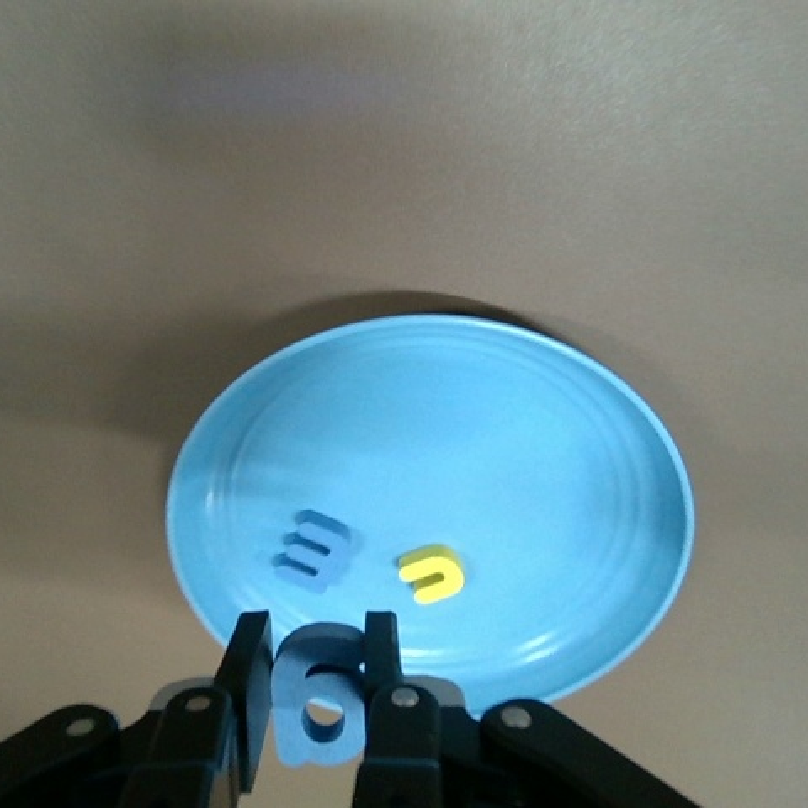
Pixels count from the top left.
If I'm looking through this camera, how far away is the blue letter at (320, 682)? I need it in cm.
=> Depth: 14.4 cm.
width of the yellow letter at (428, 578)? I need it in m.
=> Approximately 0.024 m.
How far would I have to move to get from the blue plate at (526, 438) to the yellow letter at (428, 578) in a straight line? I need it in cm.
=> Just about 7.7 cm.
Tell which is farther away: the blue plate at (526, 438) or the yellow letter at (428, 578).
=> The yellow letter lies farther out.
